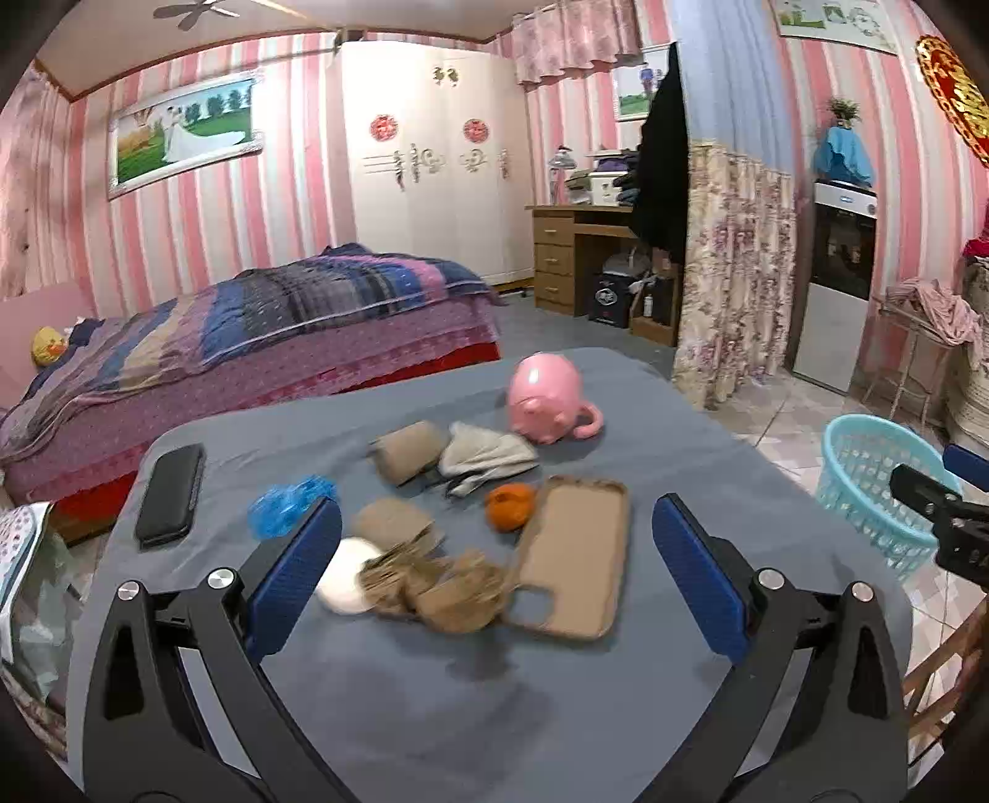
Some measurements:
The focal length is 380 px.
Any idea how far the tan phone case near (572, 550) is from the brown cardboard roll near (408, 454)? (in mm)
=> Between the tan phone case near (572, 550) and the brown cardboard roll near (408, 454), the distance is 166 mm.
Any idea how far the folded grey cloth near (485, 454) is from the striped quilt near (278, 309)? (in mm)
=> Between the folded grey cloth near (485, 454) and the striped quilt near (278, 309), the distance is 1015 mm.
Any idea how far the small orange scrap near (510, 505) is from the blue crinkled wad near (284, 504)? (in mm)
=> Between the small orange scrap near (510, 505) and the blue crinkled wad near (284, 504), the distance is 174 mm.
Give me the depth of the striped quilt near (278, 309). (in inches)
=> Measured from the camera, the striped quilt near (278, 309) is 40.9 in away.
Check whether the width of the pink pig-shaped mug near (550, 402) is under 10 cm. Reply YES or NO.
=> YES
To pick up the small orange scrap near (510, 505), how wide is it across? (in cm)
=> The real-world width of the small orange scrap near (510, 505) is close to 3.8 cm.
